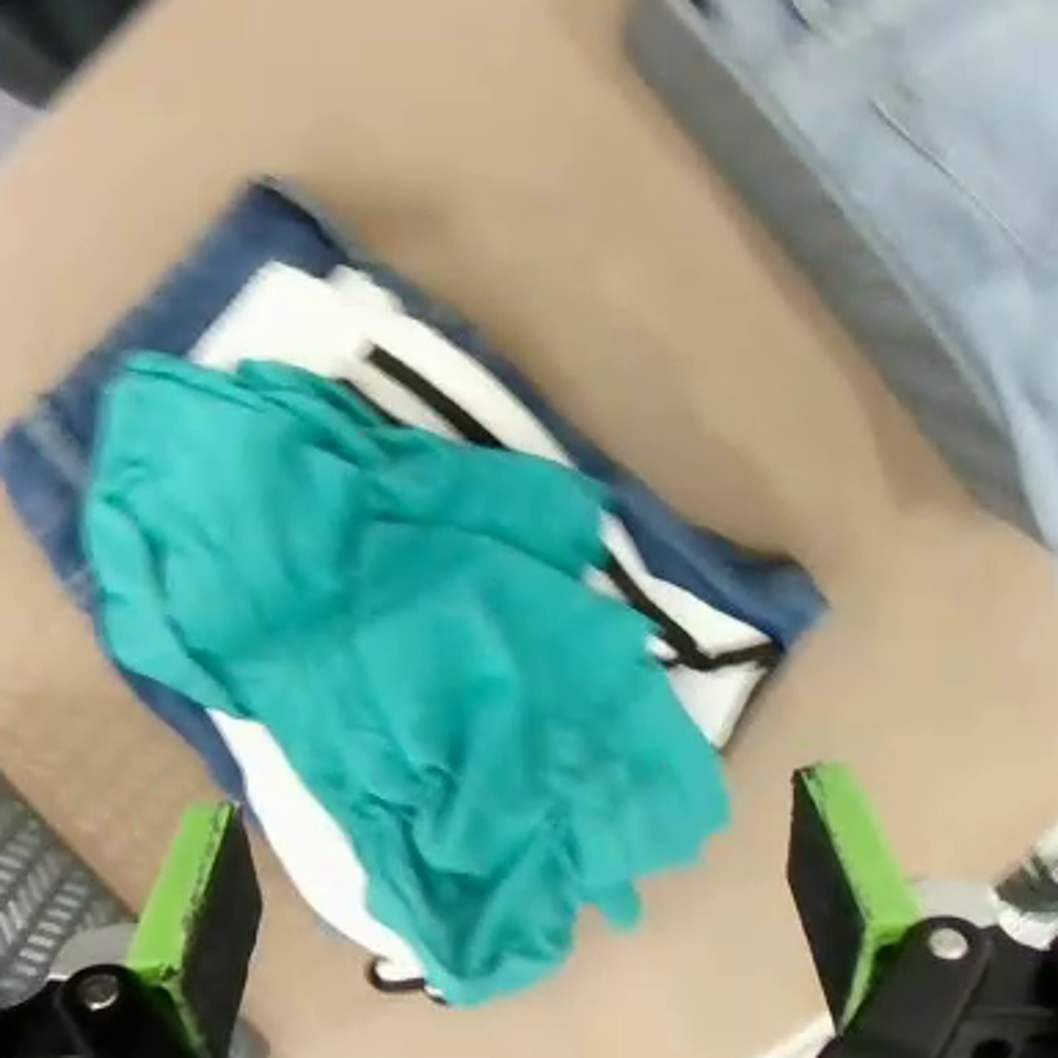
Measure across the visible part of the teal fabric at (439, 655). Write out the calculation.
True span ≈ 27.9 cm
Edge pixels: (148, 356), (650, 871)
Span in pixels = √((650 - 148)² + (871 - 356)²) = 719 px
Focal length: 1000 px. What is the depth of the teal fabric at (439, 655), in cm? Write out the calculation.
Distance from the camera = focal length × true span / span in pixels = 1000 × 27.9 / 719 = 38.8 cm
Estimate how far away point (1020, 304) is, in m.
0.300
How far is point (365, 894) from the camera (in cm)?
37.5
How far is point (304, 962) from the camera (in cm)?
47.0
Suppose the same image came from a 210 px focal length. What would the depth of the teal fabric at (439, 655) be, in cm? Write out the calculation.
Distance from the camera = focal length × true span / span in pixels = 210 × 27.9 / 719 = 8.1 cm
